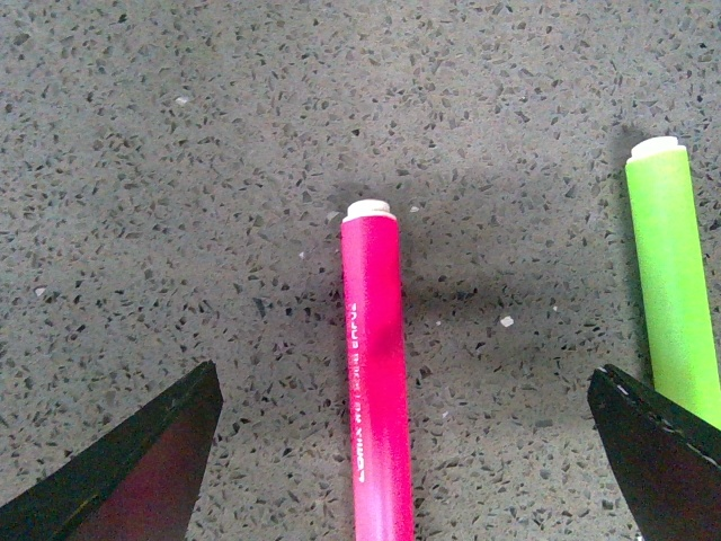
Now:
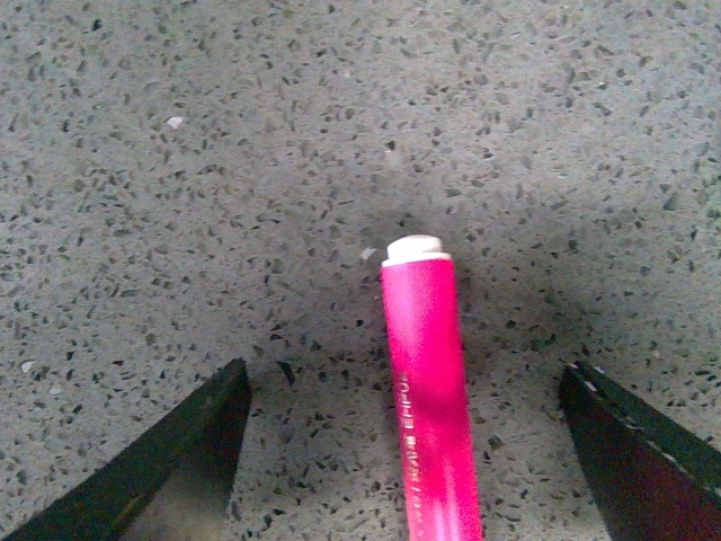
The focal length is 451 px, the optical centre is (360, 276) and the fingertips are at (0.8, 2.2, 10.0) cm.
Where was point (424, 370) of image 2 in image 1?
[370, 306]
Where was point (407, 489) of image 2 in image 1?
[351, 405]
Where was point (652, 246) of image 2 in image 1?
[556, 224]
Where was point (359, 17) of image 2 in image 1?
[337, 31]
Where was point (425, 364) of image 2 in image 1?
[371, 301]
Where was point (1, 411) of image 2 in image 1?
[15, 327]
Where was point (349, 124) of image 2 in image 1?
[324, 113]
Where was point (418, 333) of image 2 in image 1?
[367, 275]
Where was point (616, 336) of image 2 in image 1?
[525, 292]
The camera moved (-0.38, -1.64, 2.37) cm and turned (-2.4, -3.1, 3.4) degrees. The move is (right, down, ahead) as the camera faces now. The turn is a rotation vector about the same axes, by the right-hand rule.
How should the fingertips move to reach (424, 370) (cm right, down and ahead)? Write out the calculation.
In image 1: (370, 306)
Lens distortion: small
With the camera's turn undone = (370, 306) rotated by (2.4, 3.1, -3.4) degrees = (396, 286)
Shift in y = 286 − 370 = -84 px
Pixels from centre = 286 − 276 = 10 px
Depth = (focal length × move down − pixels from centre × move ahead) / shift = (451 × (-1.64) − 10 × 2.37) / (-84) = (-739.64 − 23.7) / (-84) = -763.34 / (-84) = 9.1 cm
Right of the camera = (x − centre x) × depth / focal length = (424 − 360) × 9.1 / 451 = 1.3 cm
Down from the camera = (y − centre y) × depth / focal length = (370 − 276) × 9.1 / 451 = 1.9 cm
Offset = (right, down, depth) − fingertips = (1.3, 1.9, 9.1) − (0.8, 2.2, 10.0) = (0.5, -0.3, -0.9) cm
Would the fingertips close on that exact spot? yes
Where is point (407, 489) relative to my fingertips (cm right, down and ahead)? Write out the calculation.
In image 1: (351, 405)
Lens distortion: small
With the camera's turn undone = (351, 405) rotated by (2.4, 3.1, -3.4) degrees = (382, 384)
Shift in y = 384 − 489 = -105 px
Pixels from centre = 384 − 276 = 108 px
Depth = (focal length × move down − pixels from centre × move ahead) / shift = (451 × (-1.64) − 108 × 2.37) / (-105) = (-739.64 − 255.96) / (-105) = -995.6 / (-105) = 9.5 cm
Right of the camera = (x − centre x) × depth / focal length = (407 − 360) × 9.5 / 451 = 1.0 cm
Down from the camera = (y − centre y) × depth / focal length = (489 − 276) × 9.5 / 451 = 4.5 cm
Offset = (right, down, depth) − fingertips = (1.0, 4.5, 9.5) − (0.8, 2.2, 10.0) = (0.2, 2.3, -0.5) cm
Would the fingertips close on that exact spot? maybe
